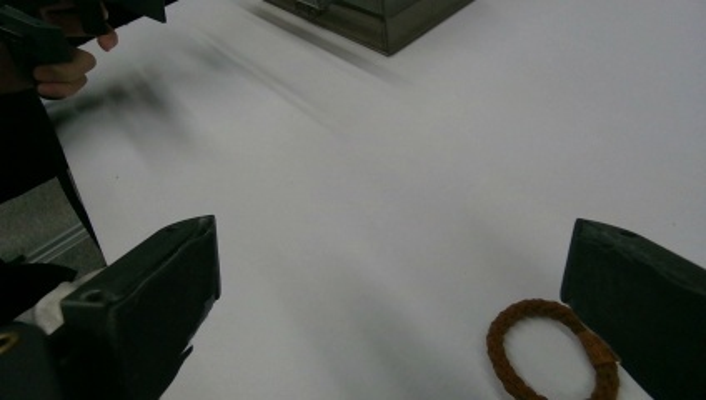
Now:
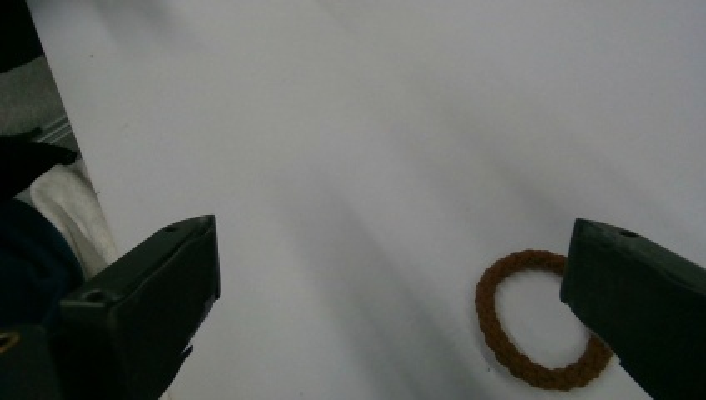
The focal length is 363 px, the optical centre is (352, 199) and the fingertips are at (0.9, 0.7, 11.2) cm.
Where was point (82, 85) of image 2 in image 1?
[107, 201]
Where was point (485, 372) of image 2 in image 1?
out of view
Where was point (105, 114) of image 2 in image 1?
[129, 223]
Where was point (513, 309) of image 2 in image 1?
[523, 356]
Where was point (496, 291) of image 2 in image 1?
[504, 341]
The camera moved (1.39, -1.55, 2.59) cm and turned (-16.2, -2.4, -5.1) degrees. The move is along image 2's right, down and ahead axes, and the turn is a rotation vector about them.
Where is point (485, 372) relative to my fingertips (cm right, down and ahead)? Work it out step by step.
Same point in image 1: out of view, so can't triangulate
Depth by eye: about 14.3 cm
Right of the camera = (x - centre x) * depth / focal length = (485 - 352) * 14.3 / 363 = 5.2 cm
Down from the camera = (y - centre y) * depth / focal length = (372 - 199) * 14.3 / 363 = 6.8 cm
Offset = (right, down, depth) - fingertips = (5.2, 6.8, 14.3) - (0.9, 0.7, 11.2) = (4.3, 6.1, 3.1) cm
Would the fingertips close on that exact spot? no
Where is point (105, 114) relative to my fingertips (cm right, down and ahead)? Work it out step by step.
Same point in image 1: (129, 223)
Lens distortion: small
Without the rotation = (129, 223) rotated by (16.2, 2.4, 5.1) degrees = (147, 100)
Parallax in x = 147 - 105 = 42 px
Pixels from centre = 147 - 352 = -205 px
Depth = (focal length * move right - pixels from centre * move ahead) / parallax = (363 * 1.39 - (-205) * 2.59) / 42 = (504.57 - (-530.95)) / 42 = 1035.52 / 42 = 24.7 cm
Right of the camera: about -16.9 cm
Down from the camera: about -5.9 cm
Offset = (right, down, depth) - fingertips = (-16.9, -5.9, 24.7) - (0.9, 0.7, 11.2) = (-17.8, -6.6, 13.5) cm
Would the fingertips close on that exact spot? no
